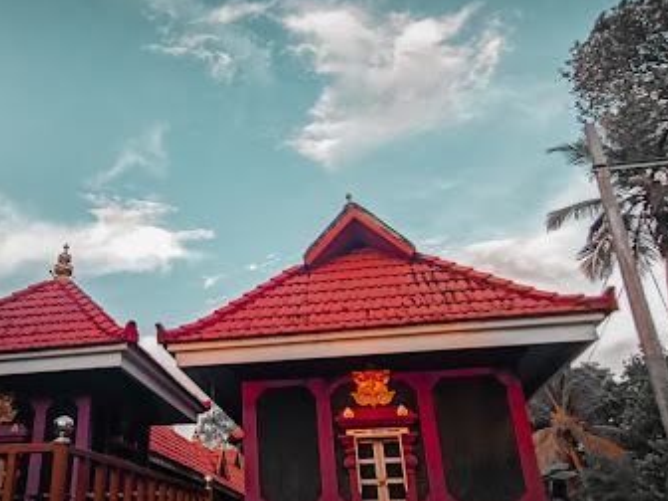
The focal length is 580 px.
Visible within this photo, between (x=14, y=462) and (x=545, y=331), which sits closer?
(x=14, y=462)

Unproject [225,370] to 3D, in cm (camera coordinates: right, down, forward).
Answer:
(-154, 169, 789)

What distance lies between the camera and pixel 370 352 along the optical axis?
23.7 feet

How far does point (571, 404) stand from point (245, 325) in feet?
83.6

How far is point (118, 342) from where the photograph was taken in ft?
22.3

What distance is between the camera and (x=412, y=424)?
294 inches

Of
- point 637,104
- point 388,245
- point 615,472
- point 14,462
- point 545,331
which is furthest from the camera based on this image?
point 615,472

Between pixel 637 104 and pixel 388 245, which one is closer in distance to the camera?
pixel 388 245

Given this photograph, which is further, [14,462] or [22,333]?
[22,333]

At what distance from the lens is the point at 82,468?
337 cm

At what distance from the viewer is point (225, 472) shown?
18.3 m

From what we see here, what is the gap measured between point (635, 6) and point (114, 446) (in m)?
15.5

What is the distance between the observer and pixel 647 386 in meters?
19.8

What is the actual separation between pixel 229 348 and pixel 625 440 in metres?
18.7

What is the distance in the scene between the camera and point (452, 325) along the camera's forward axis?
23.9 ft

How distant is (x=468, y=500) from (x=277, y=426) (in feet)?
7.91

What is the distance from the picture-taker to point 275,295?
8556mm

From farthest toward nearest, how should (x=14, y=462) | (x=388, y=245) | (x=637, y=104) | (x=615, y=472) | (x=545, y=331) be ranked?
(x=615, y=472) → (x=637, y=104) → (x=388, y=245) → (x=545, y=331) → (x=14, y=462)

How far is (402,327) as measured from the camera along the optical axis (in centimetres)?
730

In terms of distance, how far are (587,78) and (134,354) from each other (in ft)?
45.5

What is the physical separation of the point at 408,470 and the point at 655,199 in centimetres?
1645

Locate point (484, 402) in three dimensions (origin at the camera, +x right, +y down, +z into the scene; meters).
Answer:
(1.79, 1.91, 7.60)

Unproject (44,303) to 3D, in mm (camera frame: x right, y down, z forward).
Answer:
(-4491, 817, 8282)
